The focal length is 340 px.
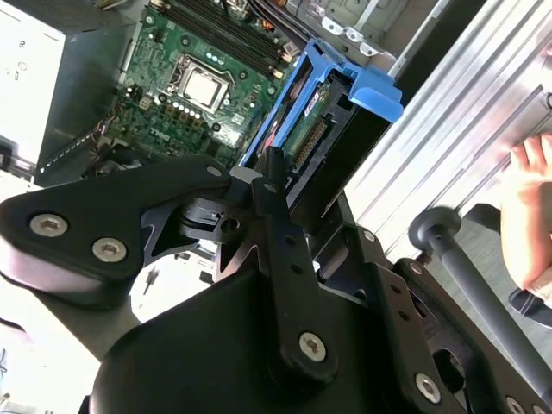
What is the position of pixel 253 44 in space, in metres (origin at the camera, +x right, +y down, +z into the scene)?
(-0.025, -0.183, 0.387)

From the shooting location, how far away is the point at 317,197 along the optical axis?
0.137 meters

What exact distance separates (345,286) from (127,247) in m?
0.073

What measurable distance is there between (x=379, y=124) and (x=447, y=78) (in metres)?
0.375

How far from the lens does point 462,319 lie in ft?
0.334

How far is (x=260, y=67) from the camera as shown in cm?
39.9

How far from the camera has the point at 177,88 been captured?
416 millimetres

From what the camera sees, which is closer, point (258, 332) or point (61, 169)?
point (258, 332)

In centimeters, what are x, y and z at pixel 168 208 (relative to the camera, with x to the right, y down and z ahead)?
(-2.9, 0.1, 9.3)

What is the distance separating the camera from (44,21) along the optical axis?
259 mm

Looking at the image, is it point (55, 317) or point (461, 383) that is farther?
point (461, 383)

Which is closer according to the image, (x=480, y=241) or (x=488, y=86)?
(x=488, y=86)

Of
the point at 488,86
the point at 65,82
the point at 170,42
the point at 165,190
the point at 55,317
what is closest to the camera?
the point at 55,317

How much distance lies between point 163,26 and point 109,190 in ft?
1.217

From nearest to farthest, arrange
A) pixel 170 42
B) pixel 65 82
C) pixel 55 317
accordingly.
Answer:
pixel 55 317
pixel 65 82
pixel 170 42

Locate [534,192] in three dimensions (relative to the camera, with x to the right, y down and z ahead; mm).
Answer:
(385, -18, 502)

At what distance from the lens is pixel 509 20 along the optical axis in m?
0.391

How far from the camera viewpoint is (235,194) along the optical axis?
116 mm

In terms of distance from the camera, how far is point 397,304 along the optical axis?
88 millimetres

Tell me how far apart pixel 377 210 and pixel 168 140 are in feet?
1.055

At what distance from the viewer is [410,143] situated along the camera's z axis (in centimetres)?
47.0

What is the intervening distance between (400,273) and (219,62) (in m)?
0.362

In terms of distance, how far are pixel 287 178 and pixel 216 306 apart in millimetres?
74
